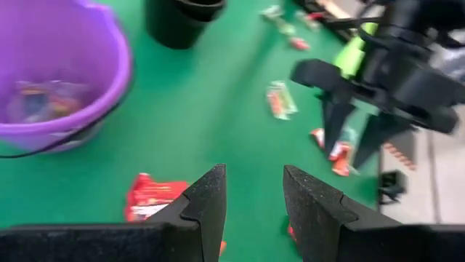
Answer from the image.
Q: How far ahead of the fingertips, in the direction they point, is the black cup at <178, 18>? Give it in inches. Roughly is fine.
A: About 12 in.
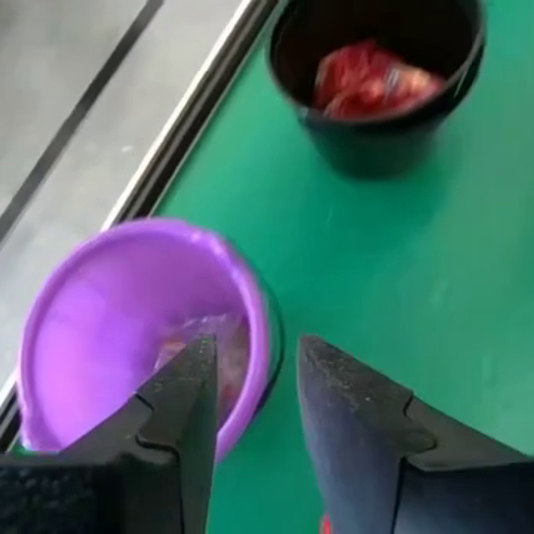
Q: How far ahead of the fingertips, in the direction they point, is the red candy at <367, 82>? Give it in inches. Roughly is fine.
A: About 13 in.
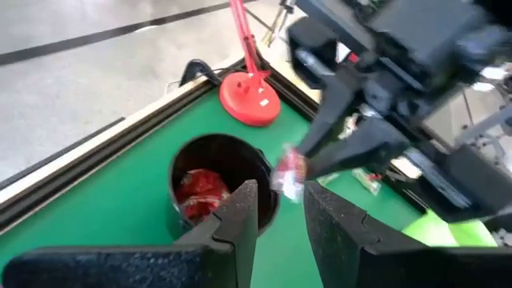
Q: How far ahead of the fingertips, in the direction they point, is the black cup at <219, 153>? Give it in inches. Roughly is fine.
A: About 10 in.
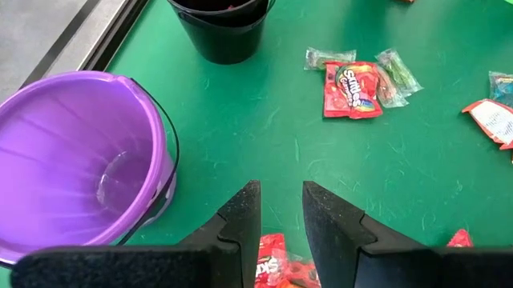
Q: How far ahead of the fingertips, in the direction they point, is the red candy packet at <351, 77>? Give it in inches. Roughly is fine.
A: About 11 in.
